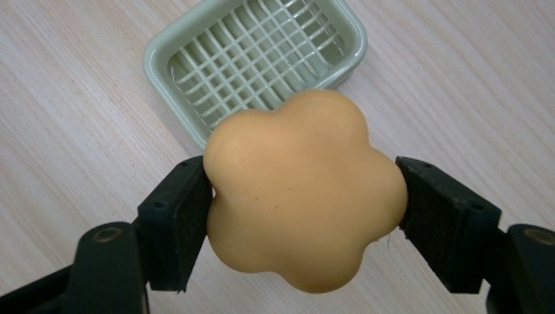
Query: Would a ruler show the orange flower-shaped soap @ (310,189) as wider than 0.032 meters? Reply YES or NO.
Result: YES
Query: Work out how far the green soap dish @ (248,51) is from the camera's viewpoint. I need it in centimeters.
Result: 18.5
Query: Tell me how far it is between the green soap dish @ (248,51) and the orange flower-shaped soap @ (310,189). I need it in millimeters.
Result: 136
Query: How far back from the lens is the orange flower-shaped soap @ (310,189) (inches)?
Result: 3.0
